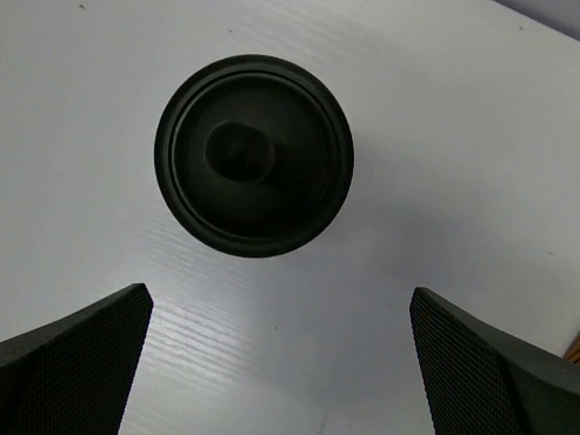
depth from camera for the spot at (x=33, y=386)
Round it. 8 cm
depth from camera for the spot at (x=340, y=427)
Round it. 26 cm
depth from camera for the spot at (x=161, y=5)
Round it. 24 cm
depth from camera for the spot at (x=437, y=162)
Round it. 24 cm
